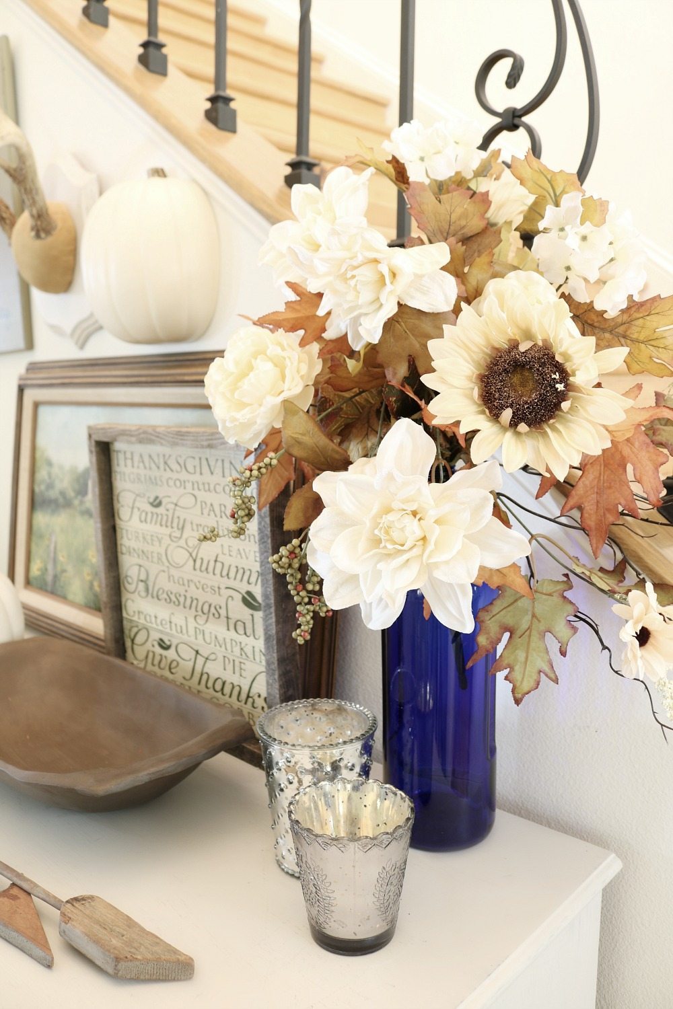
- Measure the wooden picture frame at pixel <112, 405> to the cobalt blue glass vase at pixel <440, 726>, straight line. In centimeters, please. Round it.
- about 59 centimeters
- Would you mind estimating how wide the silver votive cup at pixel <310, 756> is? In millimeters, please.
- about 90 millimeters
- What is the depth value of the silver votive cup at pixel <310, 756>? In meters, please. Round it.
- about 0.86 meters
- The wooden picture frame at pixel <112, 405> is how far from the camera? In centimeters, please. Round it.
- about 129 centimeters
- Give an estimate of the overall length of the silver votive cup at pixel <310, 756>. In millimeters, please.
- about 126 millimeters
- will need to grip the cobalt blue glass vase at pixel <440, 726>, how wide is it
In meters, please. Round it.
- about 0.08 meters
